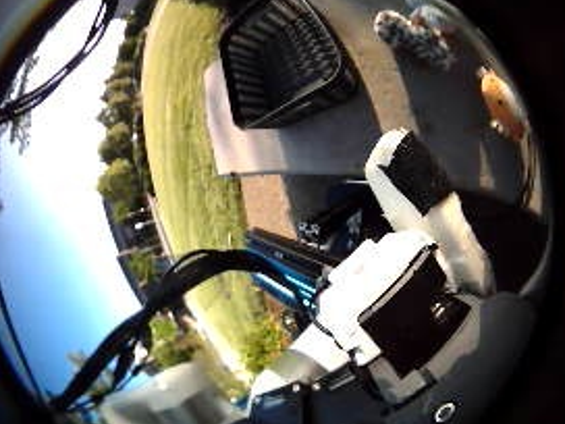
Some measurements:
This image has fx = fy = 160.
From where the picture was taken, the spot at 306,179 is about 43.0 inches away.
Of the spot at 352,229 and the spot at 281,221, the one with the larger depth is the spot at 281,221.
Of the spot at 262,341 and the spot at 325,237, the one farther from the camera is the spot at 262,341.
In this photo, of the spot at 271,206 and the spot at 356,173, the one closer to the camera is the spot at 356,173.
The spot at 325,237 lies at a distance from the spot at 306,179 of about 32.2 inches.
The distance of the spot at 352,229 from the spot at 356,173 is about 11.4 inches.
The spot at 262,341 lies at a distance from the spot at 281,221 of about 59.1 inches.
